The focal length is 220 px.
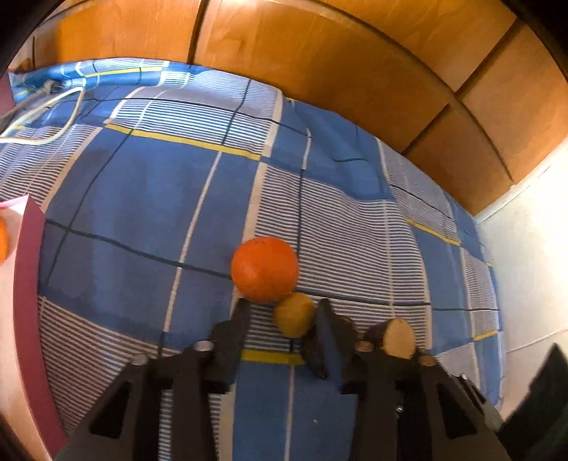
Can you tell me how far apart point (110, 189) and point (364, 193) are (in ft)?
0.76

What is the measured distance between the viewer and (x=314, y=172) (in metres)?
0.20

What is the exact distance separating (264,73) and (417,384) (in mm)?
345

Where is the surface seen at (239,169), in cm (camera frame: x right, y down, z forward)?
(-3.5, -6.4, 17.1)

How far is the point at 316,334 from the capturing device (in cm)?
11.9

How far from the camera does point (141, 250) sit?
11.6 centimetres

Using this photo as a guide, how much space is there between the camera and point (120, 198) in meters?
0.12

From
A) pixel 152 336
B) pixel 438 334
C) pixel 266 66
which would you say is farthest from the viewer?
pixel 266 66

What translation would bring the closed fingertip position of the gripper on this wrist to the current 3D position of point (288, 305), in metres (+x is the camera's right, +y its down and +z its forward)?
(0.004, -0.002, -0.011)

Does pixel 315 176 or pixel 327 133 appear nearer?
pixel 315 176

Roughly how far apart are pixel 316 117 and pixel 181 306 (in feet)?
0.83

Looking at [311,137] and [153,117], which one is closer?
[153,117]

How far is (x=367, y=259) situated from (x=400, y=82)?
0.893 ft

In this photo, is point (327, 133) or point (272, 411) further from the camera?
point (327, 133)

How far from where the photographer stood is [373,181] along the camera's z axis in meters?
0.21

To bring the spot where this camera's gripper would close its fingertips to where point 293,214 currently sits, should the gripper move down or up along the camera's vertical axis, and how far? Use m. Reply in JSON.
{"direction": "up", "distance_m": 0.060}

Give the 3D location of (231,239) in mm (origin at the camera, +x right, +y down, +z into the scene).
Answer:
(-34, -5, 145)

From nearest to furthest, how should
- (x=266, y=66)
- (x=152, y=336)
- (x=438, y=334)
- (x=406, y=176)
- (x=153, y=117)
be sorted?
1. (x=152, y=336)
2. (x=153, y=117)
3. (x=438, y=334)
4. (x=266, y=66)
5. (x=406, y=176)

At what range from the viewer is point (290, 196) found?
17.8 cm

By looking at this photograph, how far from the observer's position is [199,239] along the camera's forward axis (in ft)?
0.45

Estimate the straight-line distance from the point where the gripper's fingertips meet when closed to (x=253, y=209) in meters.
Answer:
0.07

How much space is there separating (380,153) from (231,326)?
11.21 inches

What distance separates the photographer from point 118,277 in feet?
0.34

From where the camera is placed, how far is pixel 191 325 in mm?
111

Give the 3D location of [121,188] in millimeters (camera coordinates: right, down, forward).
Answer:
(-118, -43, 125)

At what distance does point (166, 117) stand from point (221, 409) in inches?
9.42

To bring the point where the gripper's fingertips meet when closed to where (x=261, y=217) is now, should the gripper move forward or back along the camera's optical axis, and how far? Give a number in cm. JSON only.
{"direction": "forward", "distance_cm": 3.1}
